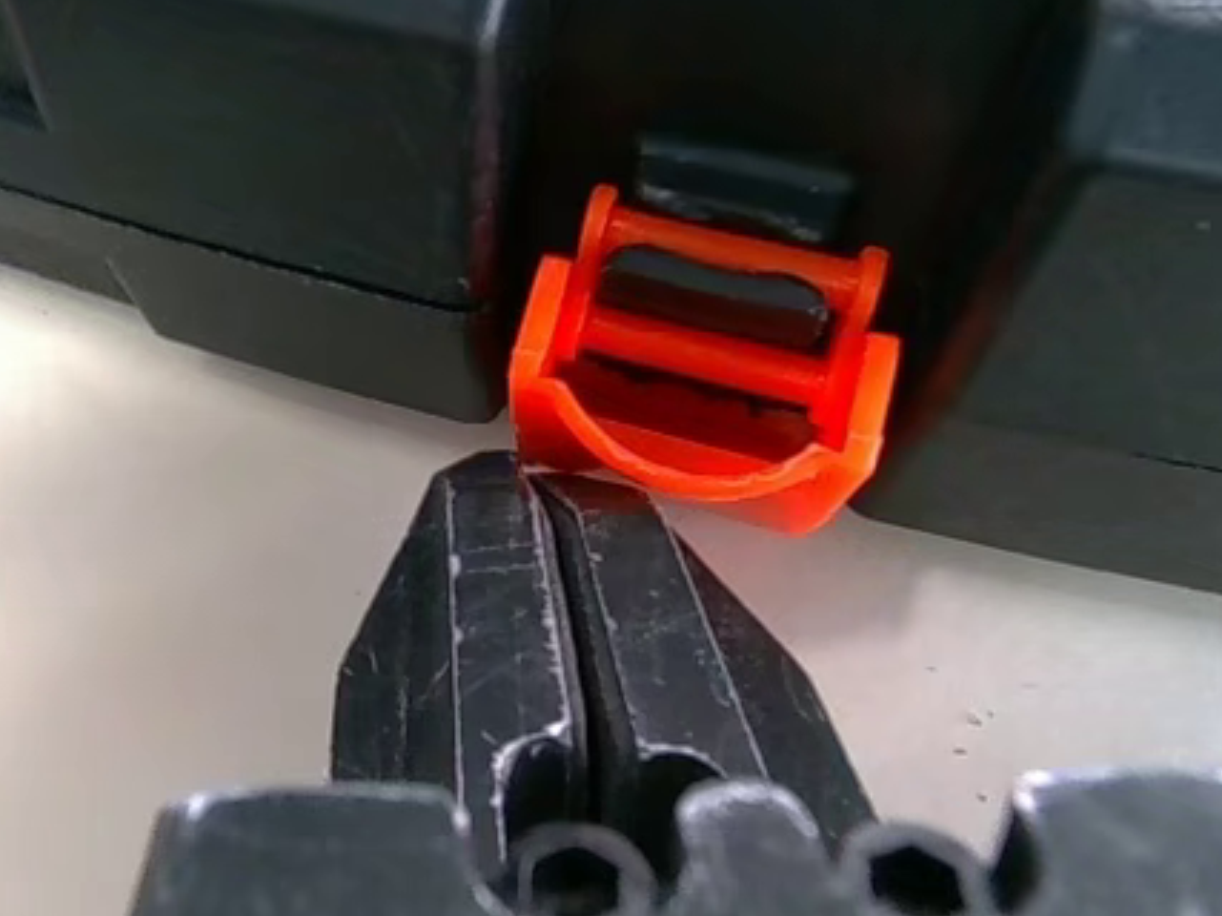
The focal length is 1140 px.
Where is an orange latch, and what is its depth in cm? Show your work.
Pixel: (699, 364)
Opposite edges: (521, 320), (890, 402)
Apparent size = √((890 - 521)² + (402 - 320)²) = 378 px
Real size ≈ 2.9 cm
Distance from the camera = focal length · real size / apparent size = 1140 · 2.9 / 378 = 8.7 cm
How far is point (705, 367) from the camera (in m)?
0.091
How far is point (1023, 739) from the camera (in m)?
0.105
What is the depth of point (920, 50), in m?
0.075
